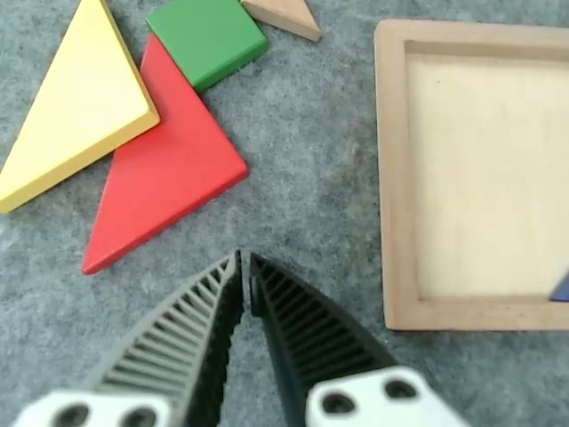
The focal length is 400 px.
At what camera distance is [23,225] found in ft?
0.481

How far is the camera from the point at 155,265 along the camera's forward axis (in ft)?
0.480

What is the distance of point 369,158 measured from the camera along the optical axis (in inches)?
6.28

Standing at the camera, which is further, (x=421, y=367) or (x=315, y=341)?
(x=421, y=367)

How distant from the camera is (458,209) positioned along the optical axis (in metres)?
0.158

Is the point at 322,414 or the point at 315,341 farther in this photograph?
the point at 315,341

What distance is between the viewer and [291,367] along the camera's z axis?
0.086 metres

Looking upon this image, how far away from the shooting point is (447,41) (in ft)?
0.550

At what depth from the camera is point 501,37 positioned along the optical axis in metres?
0.168

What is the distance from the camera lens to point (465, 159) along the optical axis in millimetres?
162

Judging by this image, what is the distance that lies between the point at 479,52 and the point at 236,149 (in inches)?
4.41

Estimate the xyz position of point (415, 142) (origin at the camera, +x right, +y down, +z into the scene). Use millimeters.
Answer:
(54, -29, 162)

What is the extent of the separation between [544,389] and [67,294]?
0.576ft

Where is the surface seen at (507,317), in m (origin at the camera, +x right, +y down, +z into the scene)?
(0.081, 0.037, 0.145)

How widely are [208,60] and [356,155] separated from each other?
0.068 metres

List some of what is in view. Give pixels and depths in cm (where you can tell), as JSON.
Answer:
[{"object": "small tan triangle", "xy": [283, 13]}, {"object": "red triangle", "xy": [164, 164], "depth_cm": 14.6}, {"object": "green square", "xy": [206, 37], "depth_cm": 15.6}, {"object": "yellow triangle", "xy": [76, 107], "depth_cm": 14.1}]

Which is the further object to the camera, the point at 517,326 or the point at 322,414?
the point at 517,326

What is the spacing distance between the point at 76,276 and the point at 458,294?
13.9 centimetres
